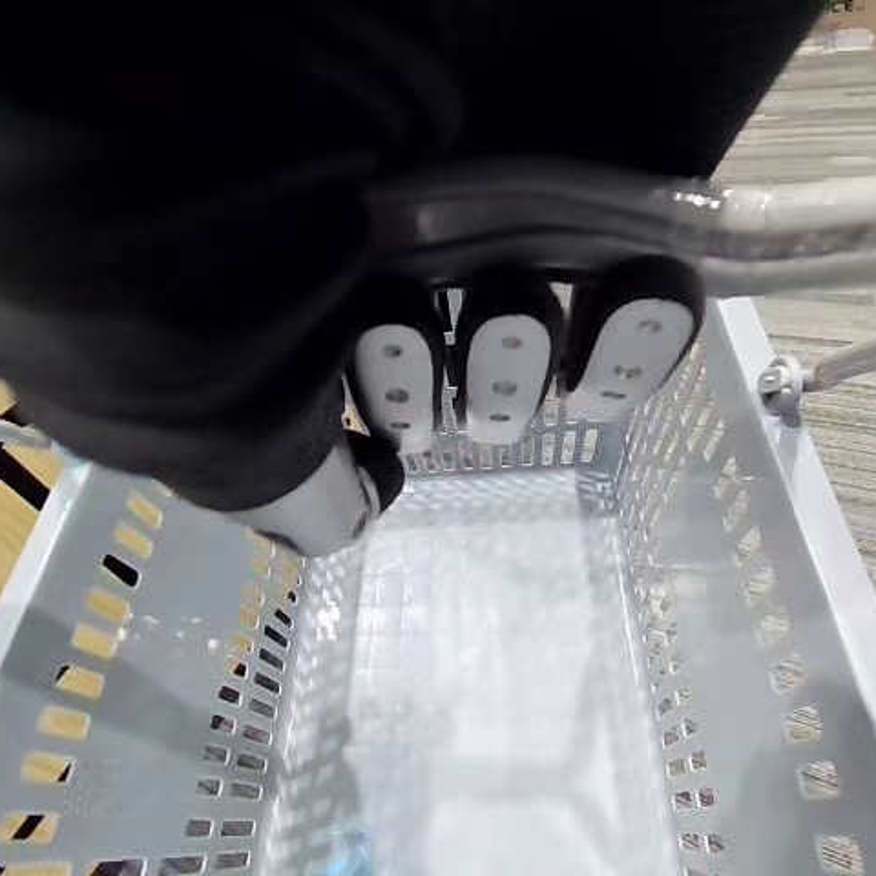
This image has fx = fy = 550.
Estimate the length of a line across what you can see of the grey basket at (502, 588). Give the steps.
Real size ≈ 25.4 cm
Edges: (6, 588), (871, 588)
Apparent size = 871 − 6 = 865 px
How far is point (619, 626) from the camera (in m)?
0.34
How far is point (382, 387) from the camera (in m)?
0.09
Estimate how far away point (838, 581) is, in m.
0.13
